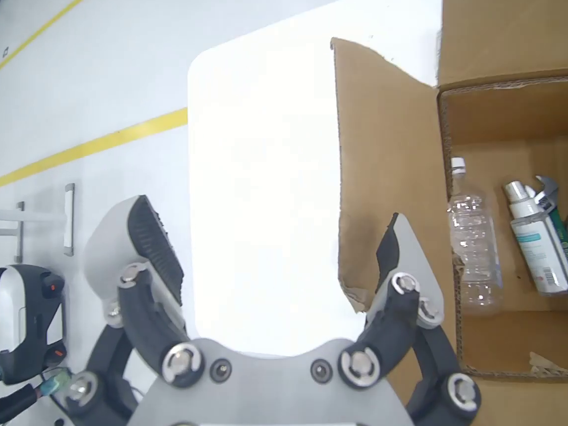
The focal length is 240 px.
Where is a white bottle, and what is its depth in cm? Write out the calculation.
Pixel: (472, 235)
Opposite edges: (460, 157), (484, 314)
Apparent span = √((484 - 460)² + (314 - 157)²) = 159 px
Actual span ≈ 19.1 cm
Distance = focal length × actual span / apparent span = 240 × 19.1 / 159 = 28.8 cm
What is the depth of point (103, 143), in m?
1.44
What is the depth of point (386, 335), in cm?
6.7
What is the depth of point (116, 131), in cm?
139.5
